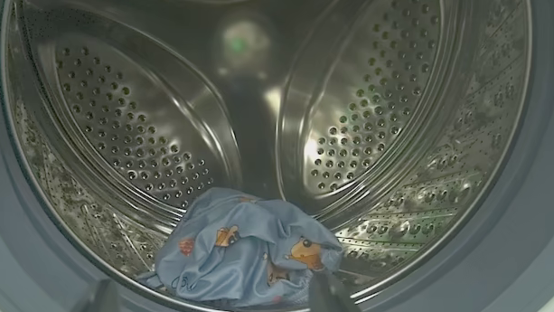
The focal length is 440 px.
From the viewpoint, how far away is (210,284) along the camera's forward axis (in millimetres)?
317

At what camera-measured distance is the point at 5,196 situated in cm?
19.9

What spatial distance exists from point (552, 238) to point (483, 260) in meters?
0.043

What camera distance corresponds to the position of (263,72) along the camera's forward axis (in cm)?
48.7

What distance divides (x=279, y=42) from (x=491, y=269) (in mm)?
311

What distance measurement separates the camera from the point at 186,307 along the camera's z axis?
0.301 metres

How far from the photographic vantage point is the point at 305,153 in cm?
51.2

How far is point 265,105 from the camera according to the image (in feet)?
1.637

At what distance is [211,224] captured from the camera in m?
0.352

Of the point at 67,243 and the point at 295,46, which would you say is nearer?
the point at 67,243

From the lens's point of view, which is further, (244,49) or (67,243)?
(244,49)

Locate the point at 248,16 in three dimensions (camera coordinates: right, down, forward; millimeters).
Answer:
(-30, -140, 465)

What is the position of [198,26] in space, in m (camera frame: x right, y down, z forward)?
(-0.082, -0.133, 0.466)

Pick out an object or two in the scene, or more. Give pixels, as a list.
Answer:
- steel drum (154, 118)

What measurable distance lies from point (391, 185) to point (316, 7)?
209 millimetres

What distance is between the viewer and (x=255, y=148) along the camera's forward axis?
0.506 meters

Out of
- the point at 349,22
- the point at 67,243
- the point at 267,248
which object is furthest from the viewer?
the point at 349,22

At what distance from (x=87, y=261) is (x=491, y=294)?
9.26 inches
